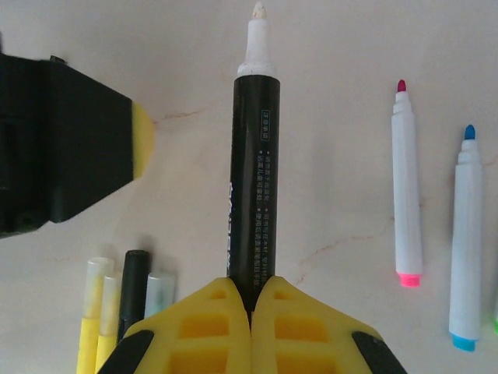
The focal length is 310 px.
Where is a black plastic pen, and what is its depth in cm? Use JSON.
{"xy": [253, 179], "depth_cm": 8.9}
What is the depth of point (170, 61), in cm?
18.9
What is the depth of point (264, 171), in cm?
8.9
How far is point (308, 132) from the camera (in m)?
0.15
